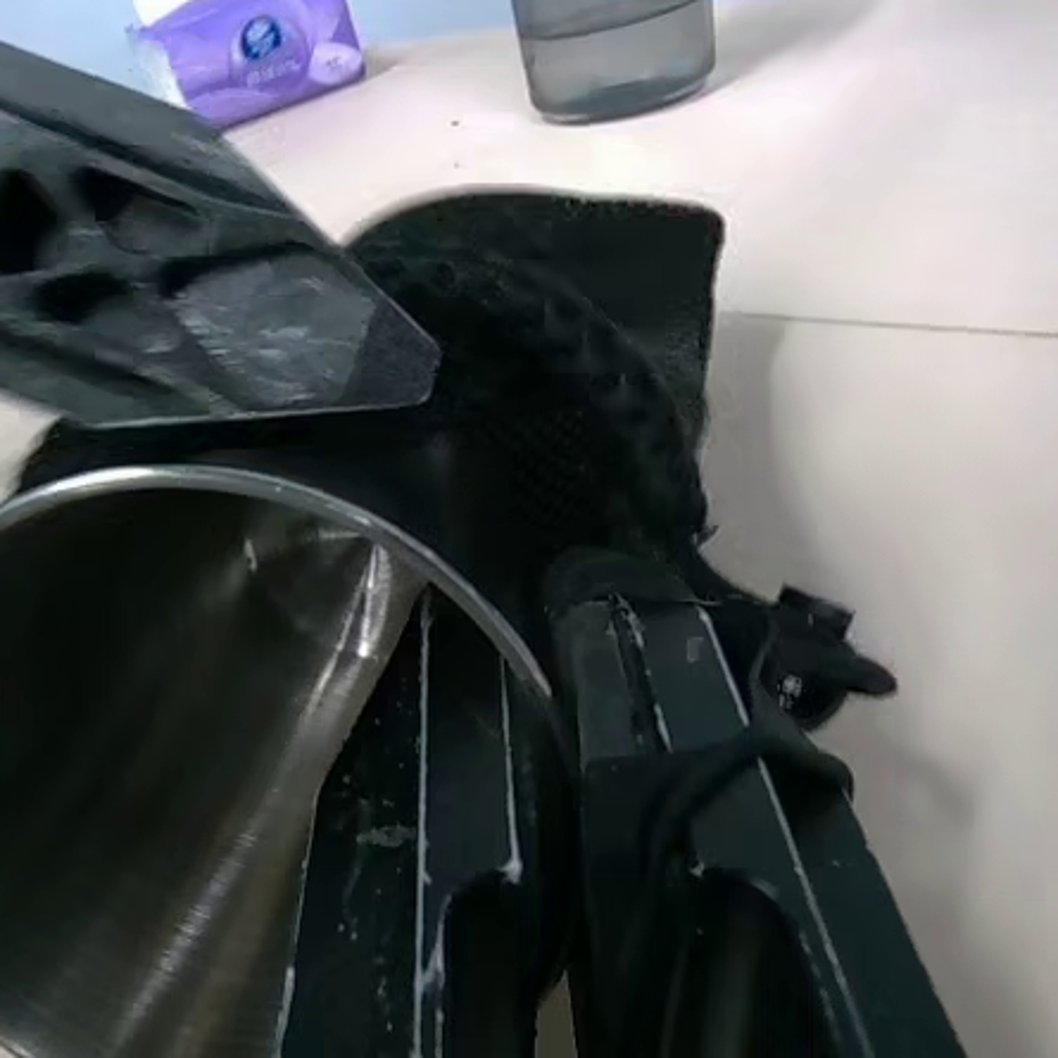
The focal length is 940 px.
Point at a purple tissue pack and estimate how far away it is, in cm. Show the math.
Location: (250, 53)
Edge pixels: (173, 75), (348, 17)
Span in the image = √((348 - 173)² + (75 - 17)²) = 184 px
Real span ≈ 11.4 cm
Distance = focal length × real span / span in the image = 940 × 11.4 / 184 = 58.2 cm
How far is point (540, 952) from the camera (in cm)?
6.1
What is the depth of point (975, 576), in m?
0.140
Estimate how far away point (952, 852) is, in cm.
10.8
